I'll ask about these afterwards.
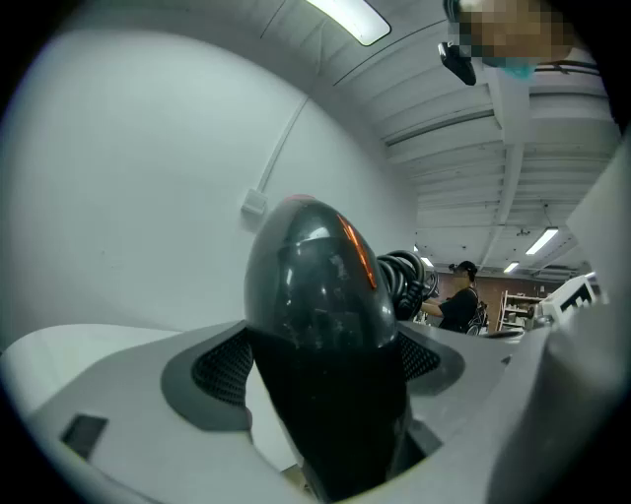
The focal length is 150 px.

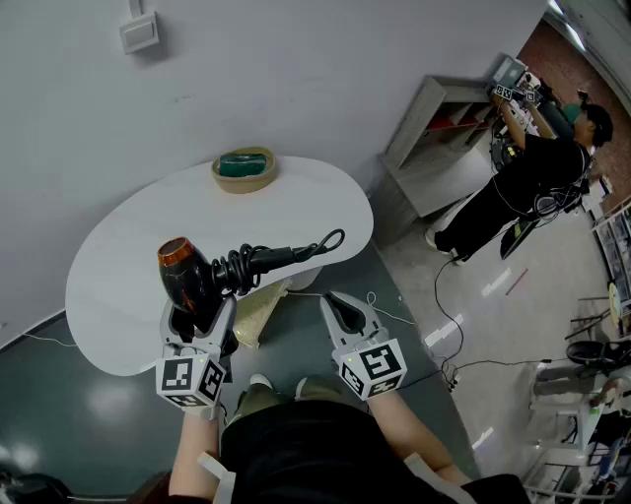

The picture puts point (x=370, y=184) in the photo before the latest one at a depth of 116.4 centimetres.
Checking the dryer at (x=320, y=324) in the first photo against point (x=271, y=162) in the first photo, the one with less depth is the dryer at (x=320, y=324) in the first photo.
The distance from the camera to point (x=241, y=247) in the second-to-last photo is 57.2 centimetres.
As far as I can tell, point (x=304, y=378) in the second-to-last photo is 7.9 centimetres from the camera.
